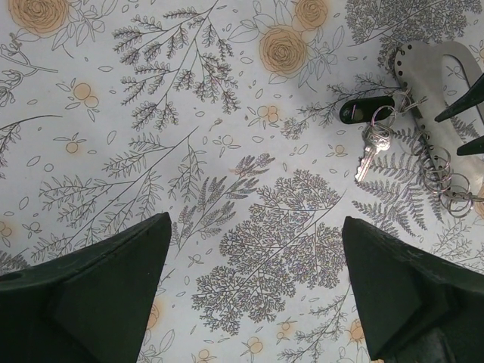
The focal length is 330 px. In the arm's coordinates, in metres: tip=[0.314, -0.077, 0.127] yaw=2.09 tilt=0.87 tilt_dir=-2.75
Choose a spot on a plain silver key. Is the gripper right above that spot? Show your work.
Plain silver key: pixel (376, 135)
Going straight down, the gripper lands at: (233, 205)
Error right in the image ≈ 0.122 m
Error up in the image ≈ 0.059 m
Image right, in the arm's axes = (cos(yaw), sin(yaw)) = (cos(2.09), sin(2.09)) = (-0.496, 0.868)
Image up, in the arm's axes = (-sin(yaw), cos(yaw)) = (-0.868, -0.496)
Move = error right × image right + error up × image up = 0.122 × (-0.496, 0.868) + 0.059 × (-0.868, -0.496) = (-0.112, 0.077) m
Goal = tip + move = (0.314, -0.077) + (-0.112, 0.077) = (0.202, 0.000) m
Length of the move = √((-0.112)² + 0.077²) = 0.136 m
Lined up (within 0.02 m)? 0.136 ≥ 0.02, so no
